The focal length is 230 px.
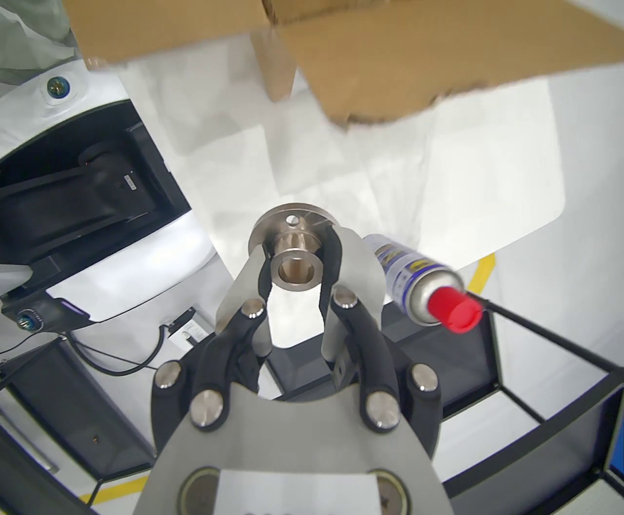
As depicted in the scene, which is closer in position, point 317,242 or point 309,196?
point 317,242

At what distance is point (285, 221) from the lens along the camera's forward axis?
0.123 m

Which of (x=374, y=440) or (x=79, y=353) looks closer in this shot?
(x=374, y=440)

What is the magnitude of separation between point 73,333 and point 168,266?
2.457 feet

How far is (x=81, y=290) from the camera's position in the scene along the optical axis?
55.7cm

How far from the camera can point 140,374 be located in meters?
0.994

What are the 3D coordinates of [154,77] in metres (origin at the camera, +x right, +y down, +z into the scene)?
(-0.193, -0.224, 0.283)

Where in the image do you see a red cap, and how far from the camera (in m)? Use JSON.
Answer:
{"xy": [456, 309], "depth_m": 0.189}

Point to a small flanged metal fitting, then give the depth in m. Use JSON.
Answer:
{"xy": [294, 244], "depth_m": 0.120}

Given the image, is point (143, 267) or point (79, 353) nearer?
point (143, 267)

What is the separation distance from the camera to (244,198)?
33.6 cm

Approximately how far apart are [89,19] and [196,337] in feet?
3.249

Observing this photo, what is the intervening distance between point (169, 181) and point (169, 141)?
39.0cm

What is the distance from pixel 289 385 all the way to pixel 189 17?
1.191m

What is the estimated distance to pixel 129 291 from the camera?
0.589 meters

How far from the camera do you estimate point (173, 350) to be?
98.4 cm

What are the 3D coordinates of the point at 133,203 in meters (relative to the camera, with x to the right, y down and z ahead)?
(-0.463, -0.127, 0.613)

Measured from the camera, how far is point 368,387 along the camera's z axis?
0.061m

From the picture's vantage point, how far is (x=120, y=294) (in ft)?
1.917
